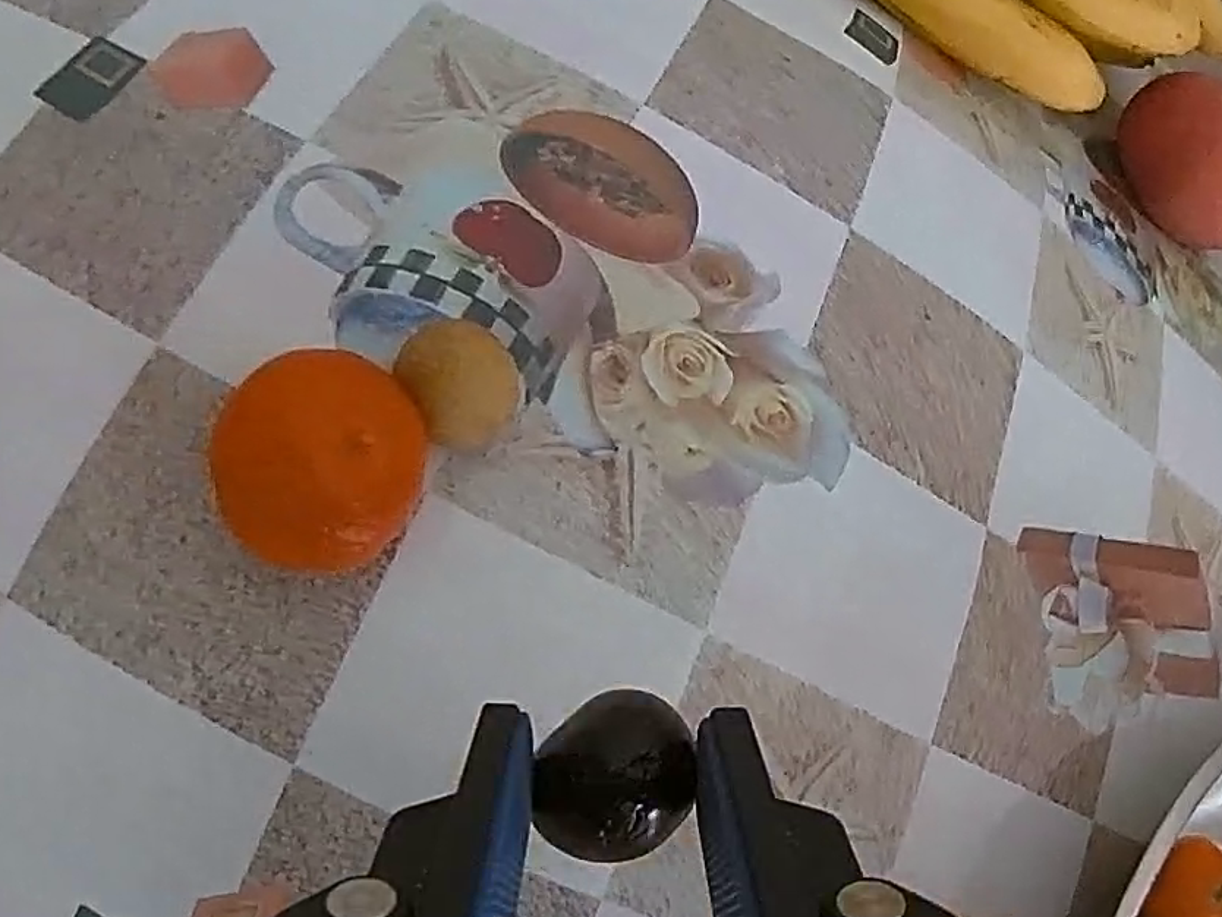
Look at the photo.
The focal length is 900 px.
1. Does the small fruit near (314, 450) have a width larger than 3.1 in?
No.
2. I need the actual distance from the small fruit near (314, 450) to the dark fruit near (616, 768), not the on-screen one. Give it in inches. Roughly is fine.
3 in.
